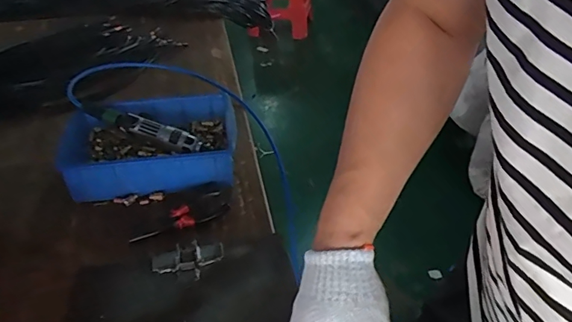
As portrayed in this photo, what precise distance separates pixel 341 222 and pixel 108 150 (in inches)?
23.82

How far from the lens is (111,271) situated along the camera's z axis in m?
0.66

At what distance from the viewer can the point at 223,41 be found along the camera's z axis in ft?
4.37

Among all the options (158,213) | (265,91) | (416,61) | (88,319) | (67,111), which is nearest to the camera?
(416,61)

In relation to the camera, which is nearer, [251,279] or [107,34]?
[251,279]

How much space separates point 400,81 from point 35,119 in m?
0.83

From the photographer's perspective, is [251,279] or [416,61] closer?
[416,61]

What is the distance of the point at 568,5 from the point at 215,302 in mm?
535

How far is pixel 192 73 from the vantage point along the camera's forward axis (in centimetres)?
100.5

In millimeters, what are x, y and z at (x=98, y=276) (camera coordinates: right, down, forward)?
(-260, 160, 649)

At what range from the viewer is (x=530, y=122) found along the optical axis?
229 millimetres

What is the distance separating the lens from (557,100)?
0.694 feet

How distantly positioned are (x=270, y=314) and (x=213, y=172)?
0.909 feet

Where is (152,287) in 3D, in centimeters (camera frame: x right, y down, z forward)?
(-18.2, 17.2, 63.8)

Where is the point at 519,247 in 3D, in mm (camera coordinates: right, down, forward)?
(122, 45, 245)

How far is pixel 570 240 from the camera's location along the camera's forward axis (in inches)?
8.57

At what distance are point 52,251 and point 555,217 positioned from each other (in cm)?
67.5

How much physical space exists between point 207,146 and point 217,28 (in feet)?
2.17

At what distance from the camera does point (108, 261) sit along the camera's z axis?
2.188ft

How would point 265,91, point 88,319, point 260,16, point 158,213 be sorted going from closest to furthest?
point 88,319 < point 158,213 < point 260,16 < point 265,91

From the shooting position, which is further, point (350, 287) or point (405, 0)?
point (405, 0)

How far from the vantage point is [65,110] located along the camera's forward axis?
97.7cm

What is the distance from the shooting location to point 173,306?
2.001ft
